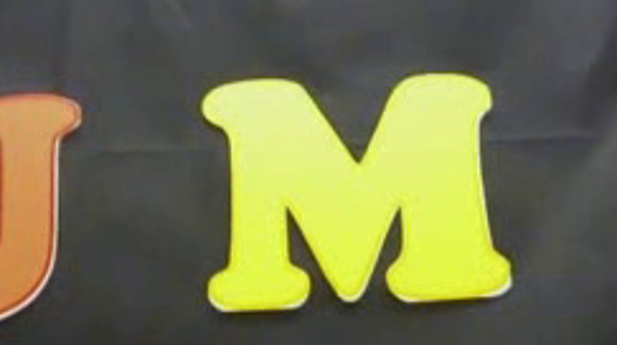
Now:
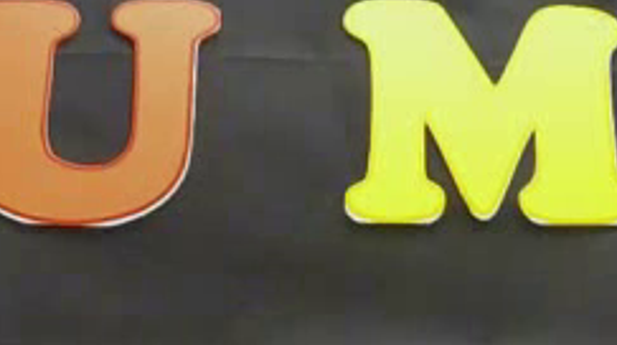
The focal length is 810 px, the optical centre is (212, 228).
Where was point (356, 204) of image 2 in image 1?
[220, 293]
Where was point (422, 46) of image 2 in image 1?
[283, 128]
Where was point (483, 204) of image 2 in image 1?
[349, 285]
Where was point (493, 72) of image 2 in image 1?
[356, 149]
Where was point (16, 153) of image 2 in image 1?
out of view
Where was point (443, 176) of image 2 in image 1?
[306, 259]
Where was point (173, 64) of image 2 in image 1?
[36, 163]
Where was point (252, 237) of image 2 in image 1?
[121, 329]
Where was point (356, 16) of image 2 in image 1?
[215, 102]
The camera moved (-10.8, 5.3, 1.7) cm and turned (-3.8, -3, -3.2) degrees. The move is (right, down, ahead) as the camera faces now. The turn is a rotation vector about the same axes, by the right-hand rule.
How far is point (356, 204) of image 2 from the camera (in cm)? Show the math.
In image 1: (220, 293)
Lens distortion: too large to triangulate
Depth ≈ 89.6 cm
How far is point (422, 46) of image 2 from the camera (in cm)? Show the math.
In image 1: (283, 128)
Lens distortion: too large to triangulate
Depth ≈ 89.9 cm
